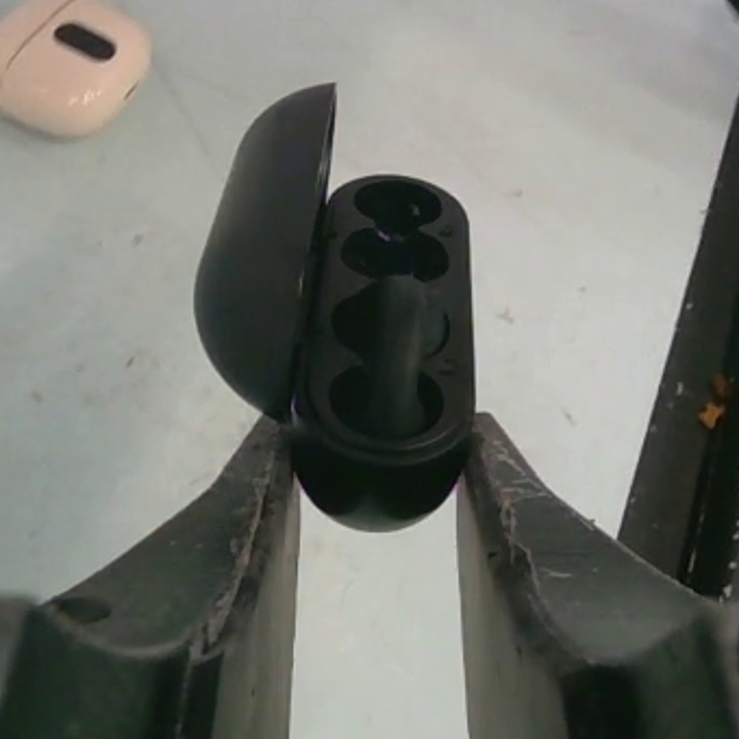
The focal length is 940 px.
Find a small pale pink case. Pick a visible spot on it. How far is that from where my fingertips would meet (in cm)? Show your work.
Where the fingertips would meet: at (388, 428), depth ≈ 14.9 cm
Small pale pink case: at (61, 55), depth ≈ 28.3 cm
Ahead = object depth - fingertip depth = 28.3 - 14.9 = 13.4 cm
Right of the fingertips ≈ -10.2 cm
Down from the fingertips ≈ -9.7 cm
Straight-line distance = √(ahead² + right² + down²) = √(13.4² + (-10.2)² + (-9.7)²) = 19.4 cm
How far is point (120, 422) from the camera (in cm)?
24.5
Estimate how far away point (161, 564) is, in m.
0.086
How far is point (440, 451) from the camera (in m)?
0.117
